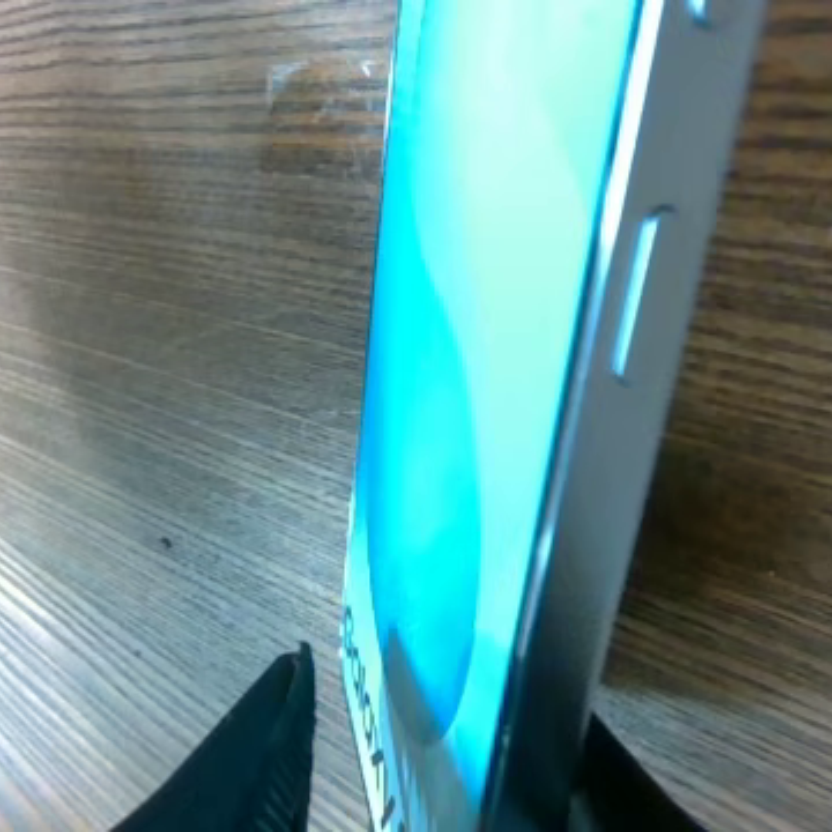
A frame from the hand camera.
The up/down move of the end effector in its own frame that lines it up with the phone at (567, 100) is 2.7 inches up.
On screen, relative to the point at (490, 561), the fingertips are lower.
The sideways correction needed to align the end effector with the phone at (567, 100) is 0.5 inches right.
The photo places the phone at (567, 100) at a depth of 2.2 inches.
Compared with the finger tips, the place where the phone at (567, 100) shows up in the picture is higher.
